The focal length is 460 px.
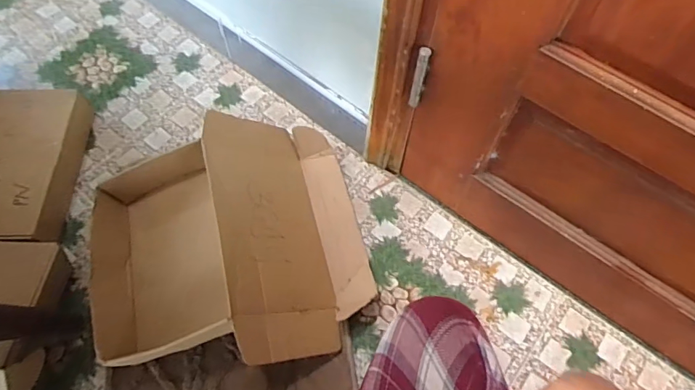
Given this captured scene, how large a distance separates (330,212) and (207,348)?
11.88 inches

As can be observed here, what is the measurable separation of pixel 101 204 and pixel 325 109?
16.97 inches

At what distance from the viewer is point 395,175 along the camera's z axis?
2.905 feet

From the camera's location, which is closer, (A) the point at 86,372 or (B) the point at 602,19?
(B) the point at 602,19

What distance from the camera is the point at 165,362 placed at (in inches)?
27.69

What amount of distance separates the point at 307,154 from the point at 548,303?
1.647ft

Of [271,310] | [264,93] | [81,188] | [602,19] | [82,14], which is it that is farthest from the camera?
[82,14]

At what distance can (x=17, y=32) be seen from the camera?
1.072 m

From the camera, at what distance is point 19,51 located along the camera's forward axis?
104.0cm

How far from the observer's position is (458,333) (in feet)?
1.767

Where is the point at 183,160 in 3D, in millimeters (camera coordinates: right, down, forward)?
(-293, -62, 818)

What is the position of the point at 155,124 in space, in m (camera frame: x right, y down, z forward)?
(-0.393, -0.145, 0.938)

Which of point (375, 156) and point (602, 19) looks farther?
point (375, 156)

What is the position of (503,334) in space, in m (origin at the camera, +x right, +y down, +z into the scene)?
(0.254, 0.227, 0.749)

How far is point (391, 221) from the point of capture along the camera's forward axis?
838 mm

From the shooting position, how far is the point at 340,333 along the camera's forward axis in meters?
0.731

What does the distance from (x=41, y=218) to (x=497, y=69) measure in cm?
75.0

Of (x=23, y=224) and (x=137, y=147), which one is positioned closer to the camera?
(x=23, y=224)

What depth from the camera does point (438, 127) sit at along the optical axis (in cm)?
71.3

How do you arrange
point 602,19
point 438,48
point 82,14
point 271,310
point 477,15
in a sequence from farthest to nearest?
point 82,14 > point 271,310 > point 438,48 > point 477,15 > point 602,19

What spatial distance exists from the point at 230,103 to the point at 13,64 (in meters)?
0.518

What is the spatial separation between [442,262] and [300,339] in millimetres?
283

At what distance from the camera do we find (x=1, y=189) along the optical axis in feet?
2.569
